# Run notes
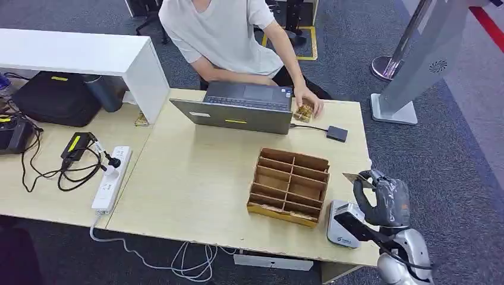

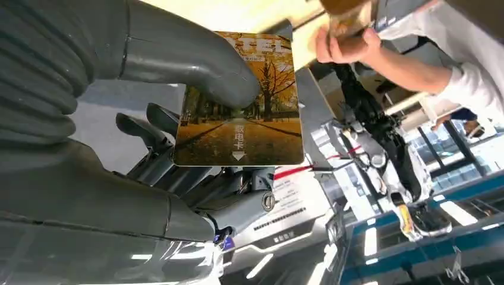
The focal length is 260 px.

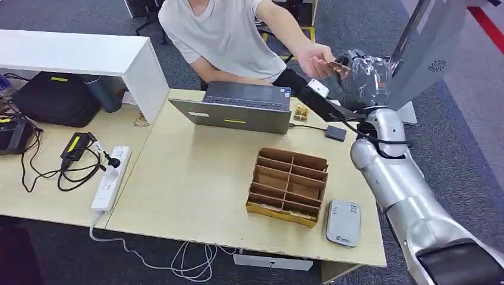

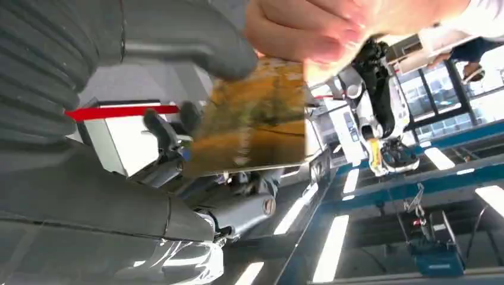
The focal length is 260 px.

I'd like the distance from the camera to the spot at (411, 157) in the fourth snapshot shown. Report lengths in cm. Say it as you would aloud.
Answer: One hundred eighty-four centimetres
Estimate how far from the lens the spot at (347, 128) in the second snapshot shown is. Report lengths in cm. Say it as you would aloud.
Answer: One hundred eighty-nine centimetres
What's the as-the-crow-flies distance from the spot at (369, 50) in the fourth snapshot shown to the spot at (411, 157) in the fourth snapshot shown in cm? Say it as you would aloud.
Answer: Eighty-two centimetres
